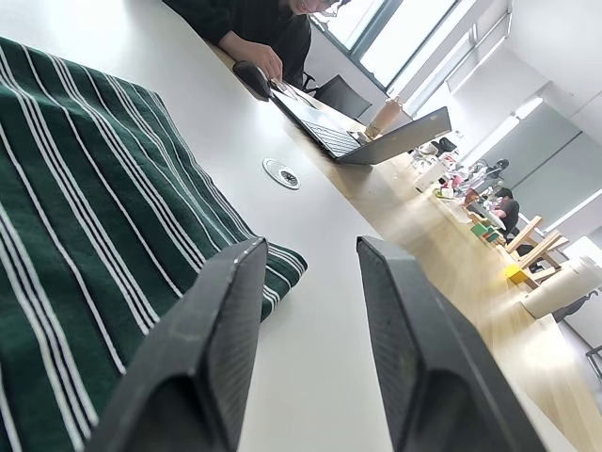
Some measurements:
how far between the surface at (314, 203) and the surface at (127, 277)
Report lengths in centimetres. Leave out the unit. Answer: 27.4
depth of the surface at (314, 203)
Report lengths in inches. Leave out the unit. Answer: 15.5
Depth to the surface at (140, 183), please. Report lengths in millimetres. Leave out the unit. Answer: 190
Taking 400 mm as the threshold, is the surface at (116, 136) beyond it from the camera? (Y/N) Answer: N
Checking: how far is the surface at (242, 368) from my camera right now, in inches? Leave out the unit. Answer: 2.8
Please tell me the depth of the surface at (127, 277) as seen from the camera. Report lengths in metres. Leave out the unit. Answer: 0.150
